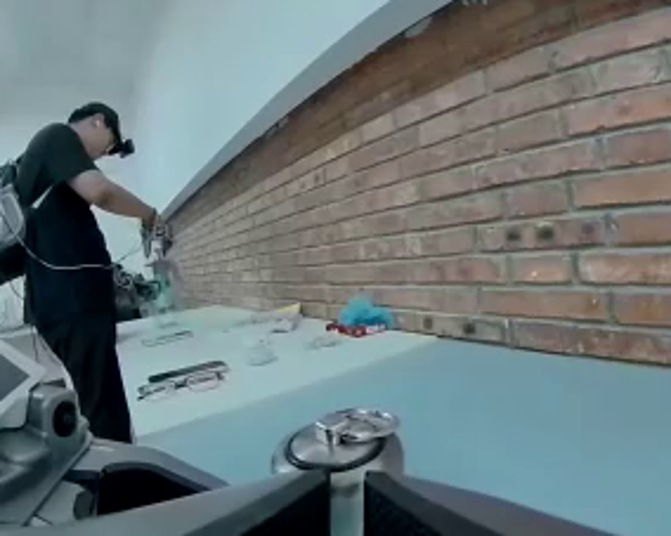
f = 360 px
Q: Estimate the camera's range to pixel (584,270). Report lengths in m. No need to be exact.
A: Looks like 0.49 m.
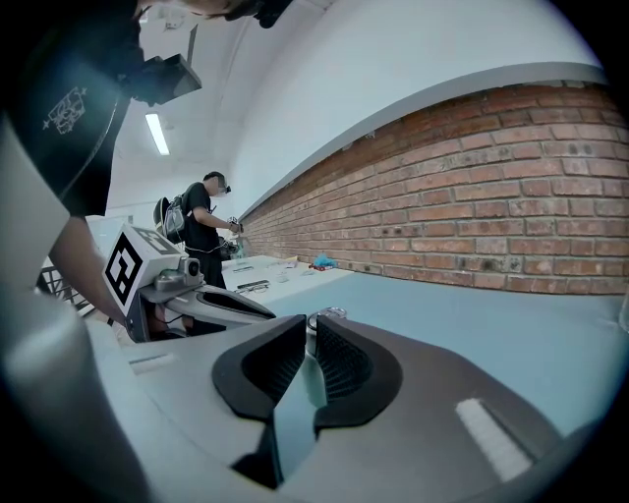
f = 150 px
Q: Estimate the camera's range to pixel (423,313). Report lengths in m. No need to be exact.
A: Looks like 0.32 m.
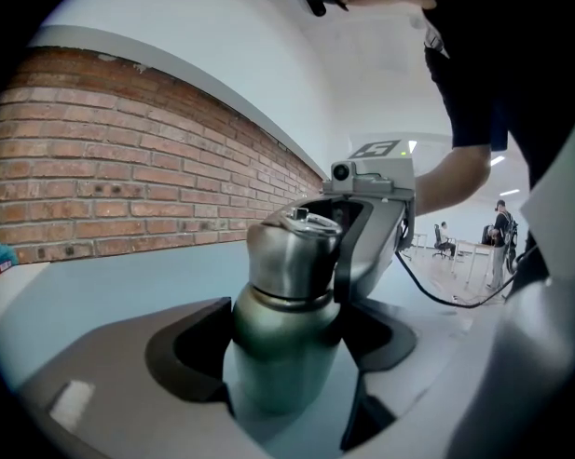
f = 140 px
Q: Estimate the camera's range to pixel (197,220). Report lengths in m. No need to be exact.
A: Looks like 0.52 m.
